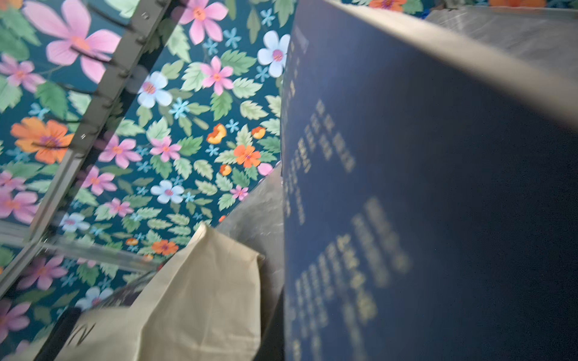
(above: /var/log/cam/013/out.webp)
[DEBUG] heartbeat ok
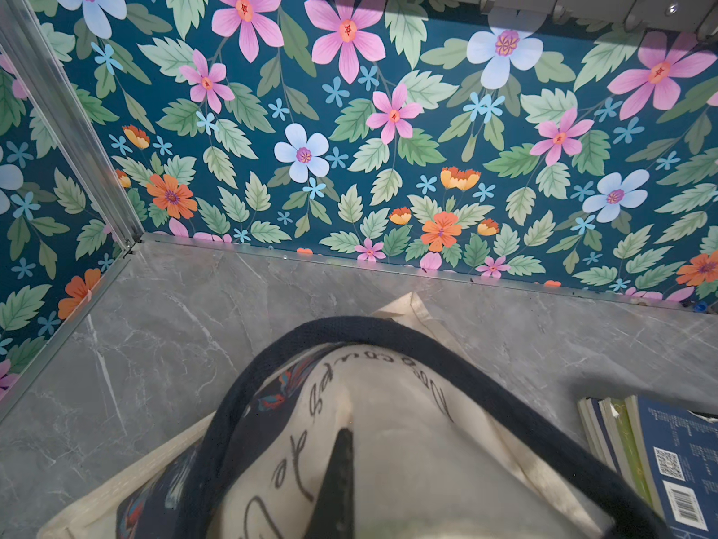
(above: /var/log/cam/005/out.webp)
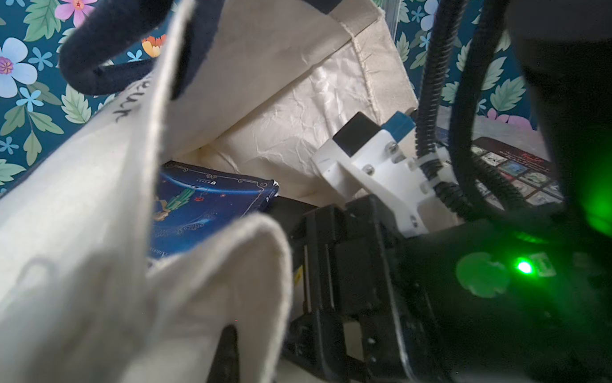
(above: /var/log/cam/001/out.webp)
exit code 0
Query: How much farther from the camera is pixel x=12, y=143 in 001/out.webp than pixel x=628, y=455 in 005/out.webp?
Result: 0.068 metres
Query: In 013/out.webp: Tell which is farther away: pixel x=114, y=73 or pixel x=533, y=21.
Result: pixel x=114, y=73
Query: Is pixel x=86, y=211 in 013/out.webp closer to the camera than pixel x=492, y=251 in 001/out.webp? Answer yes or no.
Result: no
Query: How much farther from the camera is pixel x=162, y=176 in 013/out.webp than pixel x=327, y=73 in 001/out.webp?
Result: 0.318 metres
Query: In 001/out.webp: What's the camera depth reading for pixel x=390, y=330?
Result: ~0.118 metres
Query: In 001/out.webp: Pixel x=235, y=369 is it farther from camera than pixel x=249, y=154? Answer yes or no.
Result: no
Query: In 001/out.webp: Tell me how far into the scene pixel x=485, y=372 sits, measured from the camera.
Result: ~0.125 metres
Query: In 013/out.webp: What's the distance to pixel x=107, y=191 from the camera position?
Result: ~0.570 metres
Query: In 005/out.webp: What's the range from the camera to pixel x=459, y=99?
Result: ~0.397 metres
